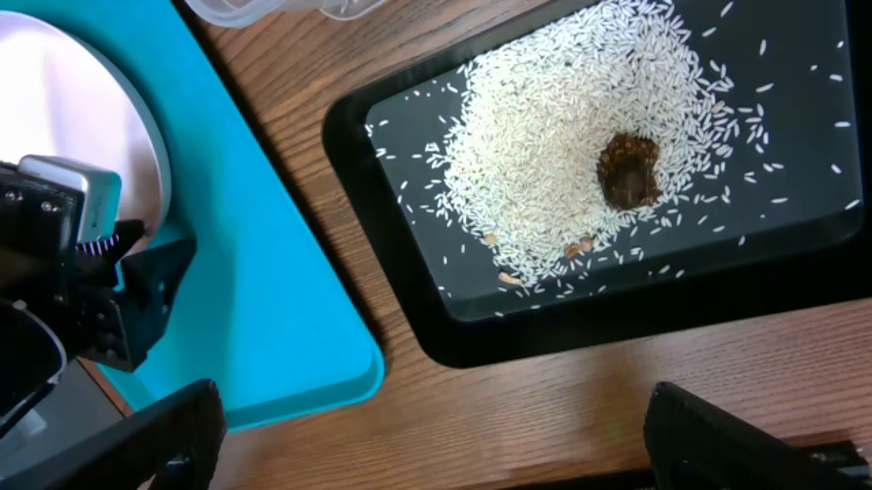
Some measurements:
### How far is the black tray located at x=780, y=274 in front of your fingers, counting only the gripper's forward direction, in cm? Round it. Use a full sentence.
Only counting the approach direction, the black tray located at x=780, y=274 is forward of the fingertip plane by 15 cm.

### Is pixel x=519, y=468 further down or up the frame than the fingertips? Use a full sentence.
In the frame, pixel x=519, y=468 appears further down.

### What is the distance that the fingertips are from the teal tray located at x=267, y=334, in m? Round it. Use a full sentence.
Measured from the fingertips, the teal tray located at x=267, y=334 is 0.32 m away.

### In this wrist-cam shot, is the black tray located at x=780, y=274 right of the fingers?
Yes

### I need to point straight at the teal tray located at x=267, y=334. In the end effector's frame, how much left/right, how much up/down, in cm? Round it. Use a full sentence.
To line the gripper up with the teal tray located at x=267, y=334 in its own frame, it should move 14 cm left and 16 cm down.

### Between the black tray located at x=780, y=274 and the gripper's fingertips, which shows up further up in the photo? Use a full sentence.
In the photo, the black tray located at x=780, y=274 appears further up.

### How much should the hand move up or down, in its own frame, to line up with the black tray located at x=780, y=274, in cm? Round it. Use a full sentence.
The gripper's vertical error to the black tray located at x=780, y=274, expressed in its own frame, is 5 cm down.

